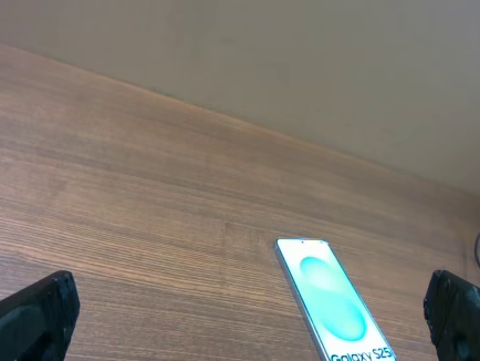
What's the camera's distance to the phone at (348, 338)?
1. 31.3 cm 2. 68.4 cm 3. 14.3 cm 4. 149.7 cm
1
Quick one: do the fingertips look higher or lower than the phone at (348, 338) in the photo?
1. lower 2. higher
2
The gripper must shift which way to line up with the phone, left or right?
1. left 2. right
2
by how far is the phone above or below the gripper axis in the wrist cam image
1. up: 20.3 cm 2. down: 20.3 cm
2
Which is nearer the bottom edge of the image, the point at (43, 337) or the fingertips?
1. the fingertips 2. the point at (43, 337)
2
